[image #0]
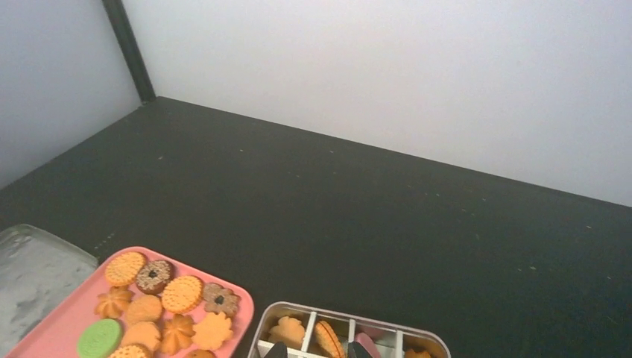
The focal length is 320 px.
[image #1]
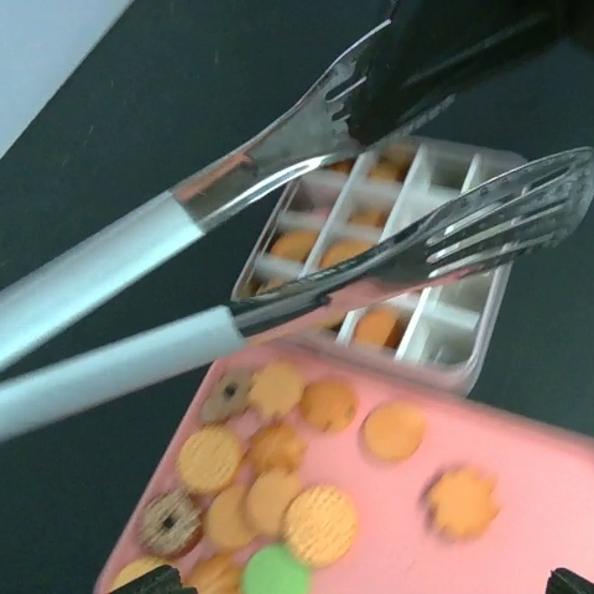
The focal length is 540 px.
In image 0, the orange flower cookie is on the left.
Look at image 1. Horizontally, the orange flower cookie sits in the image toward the right.
